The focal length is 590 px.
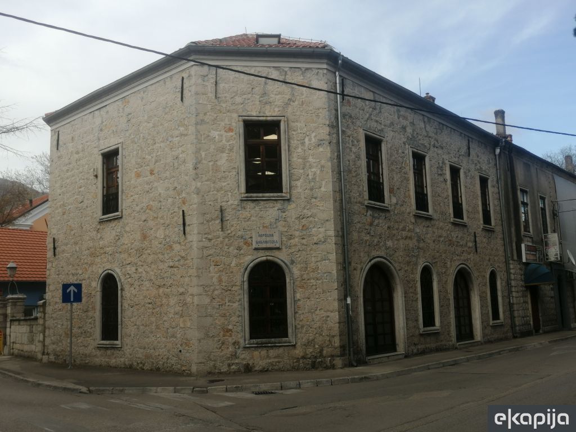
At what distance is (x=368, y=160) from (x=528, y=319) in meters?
12.0

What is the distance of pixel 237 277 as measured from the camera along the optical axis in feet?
44.8

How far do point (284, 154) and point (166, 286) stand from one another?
430 cm

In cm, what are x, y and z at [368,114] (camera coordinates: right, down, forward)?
(223, -281, 1619)

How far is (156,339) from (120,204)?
390cm

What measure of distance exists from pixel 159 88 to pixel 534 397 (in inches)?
443

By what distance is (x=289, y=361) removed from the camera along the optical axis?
44.2ft

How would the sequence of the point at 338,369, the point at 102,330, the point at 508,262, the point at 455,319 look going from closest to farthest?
the point at 338,369
the point at 102,330
the point at 455,319
the point at 508,262

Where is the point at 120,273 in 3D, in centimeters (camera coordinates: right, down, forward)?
(-444, 151, 1552)

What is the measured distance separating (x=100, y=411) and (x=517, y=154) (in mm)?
21147

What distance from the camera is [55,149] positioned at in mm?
18641

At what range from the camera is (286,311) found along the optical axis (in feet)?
45.2

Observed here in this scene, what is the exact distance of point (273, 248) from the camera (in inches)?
547

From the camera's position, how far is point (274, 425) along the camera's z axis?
25.9 feet

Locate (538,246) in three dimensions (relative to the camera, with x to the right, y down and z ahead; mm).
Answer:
(10906, 1313, 25531)

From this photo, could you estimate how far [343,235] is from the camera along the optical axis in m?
14.4

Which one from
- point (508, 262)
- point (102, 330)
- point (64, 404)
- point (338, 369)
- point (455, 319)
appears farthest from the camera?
point (508, 262)

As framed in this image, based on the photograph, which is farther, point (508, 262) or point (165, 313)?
point (508, 262)

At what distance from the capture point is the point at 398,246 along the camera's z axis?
16.6 meters

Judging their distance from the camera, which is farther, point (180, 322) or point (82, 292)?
point (82, 292)

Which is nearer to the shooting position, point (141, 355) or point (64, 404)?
point (64, 404)

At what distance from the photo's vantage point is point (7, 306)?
20.5m

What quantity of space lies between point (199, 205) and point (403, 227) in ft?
20.8
